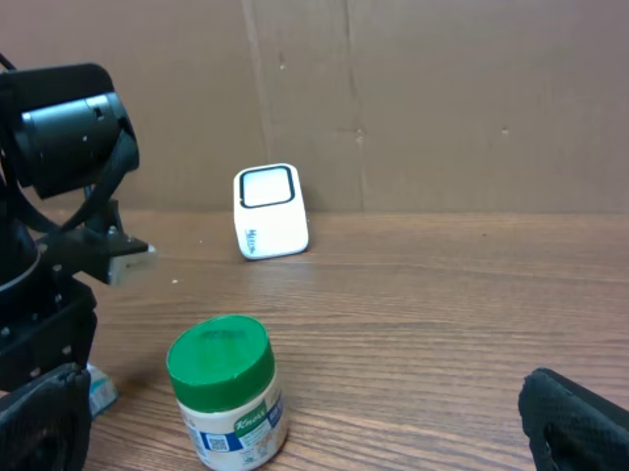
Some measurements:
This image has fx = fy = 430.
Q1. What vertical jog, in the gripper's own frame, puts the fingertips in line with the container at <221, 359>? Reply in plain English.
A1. In the gripper's frame, the vertical correction needed to align with the container at <221, 359> is 109 millimetres down.

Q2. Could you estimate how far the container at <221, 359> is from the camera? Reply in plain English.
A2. The camera is 261 millimetres from the container at <221, 359>.

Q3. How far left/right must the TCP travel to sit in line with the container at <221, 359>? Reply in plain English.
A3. Maybe 60 millimetres to the left.

